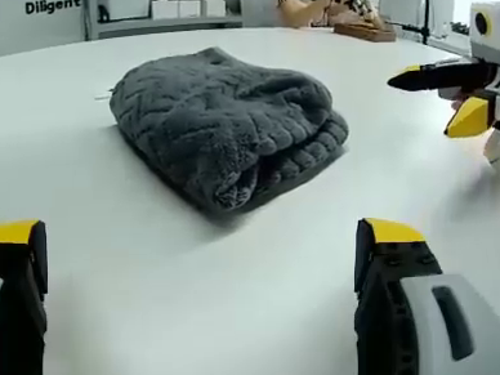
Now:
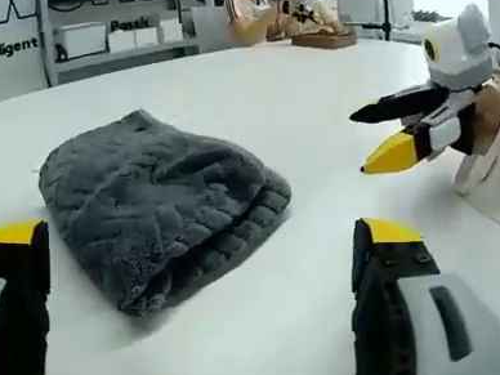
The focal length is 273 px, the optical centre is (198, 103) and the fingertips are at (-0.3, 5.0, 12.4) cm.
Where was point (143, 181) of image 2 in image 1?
[228, 95]
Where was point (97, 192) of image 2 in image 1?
[185, 99]
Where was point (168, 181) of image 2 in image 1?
[250, 98]
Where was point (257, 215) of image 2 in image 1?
[323, 139]
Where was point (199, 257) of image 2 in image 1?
[278, 163]
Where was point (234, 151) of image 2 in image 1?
[310, 80]
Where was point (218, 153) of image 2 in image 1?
[296, 80]
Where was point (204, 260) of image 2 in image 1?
[282, 168]
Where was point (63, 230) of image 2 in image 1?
[145, 132]
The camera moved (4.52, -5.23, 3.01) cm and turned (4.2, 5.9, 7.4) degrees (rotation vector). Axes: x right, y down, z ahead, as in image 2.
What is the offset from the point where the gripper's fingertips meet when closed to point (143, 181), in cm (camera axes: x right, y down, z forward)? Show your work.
Match in image 1: (228, 95)
Lens distortion: small
Corrected for the turn = (228, 95) rotated by (-4.2, -5.9, -7.4) degrees = (200, 113)
Shift in y = 113 - 181 = -68 px
Pixels from centre = 113 - 103 = 10 px
Depth = (focal length * move down - pixels from centre * move ahead) / shift = (273 * (-5.23) - 10 * 3.01) / (-68) = (-1427.79 - 30.1) / (-68) = -1457.89 / (-68) = 21.4 cm
Right of the camera ~ -4.5 cm
Down from the camera ~ 6.4 cm
From the fingertips = (right, down, depth) - fingertips = (-4.5, 6.4, 21.4) - (-0.3, 5.0, 12.4) = (-4.2, 1.4, 9.0) cm
Between the fingers? no
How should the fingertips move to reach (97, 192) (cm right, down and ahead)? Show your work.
Match in image 1: (185, 99)
Lens distortion: too large to triangulate
Depth by eye ~ 18.8 cm
Right of the camera ~ -7.7 cm
Down from the camera ~ 6.7 cm
From the fingertips = (right, down, depth) - fingertips = (-7.7, 6.7, 18.8) - (-0.3, 5.0, 12.4) = (-7.4, 1.7, 6.4) cm
Between the fingers? no
